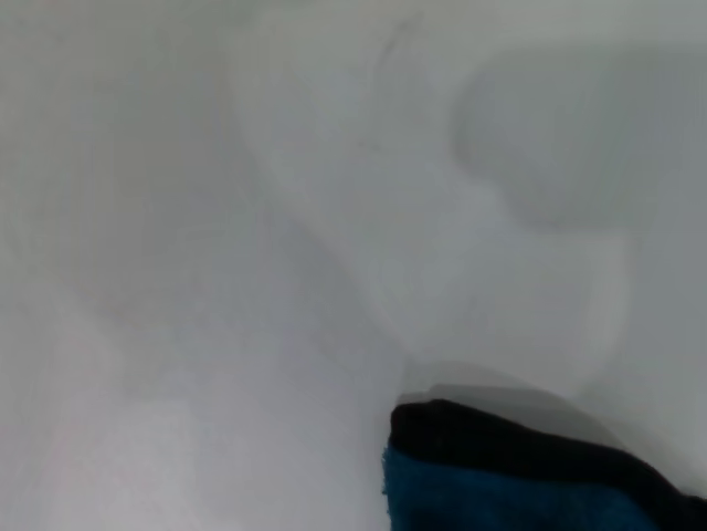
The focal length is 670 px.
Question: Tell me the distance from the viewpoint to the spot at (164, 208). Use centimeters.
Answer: 20.4 cm, roughly.

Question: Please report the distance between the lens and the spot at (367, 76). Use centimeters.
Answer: Looks like 21.0 cm.

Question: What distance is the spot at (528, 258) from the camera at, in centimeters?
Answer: Looks like 21.4 cm.

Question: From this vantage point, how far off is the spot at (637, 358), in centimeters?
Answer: 21.6 cm from the camera.

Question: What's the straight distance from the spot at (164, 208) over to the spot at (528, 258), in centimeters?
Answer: My estimate is 11.5 cm.

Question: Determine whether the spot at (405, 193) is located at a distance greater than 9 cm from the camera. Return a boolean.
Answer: true

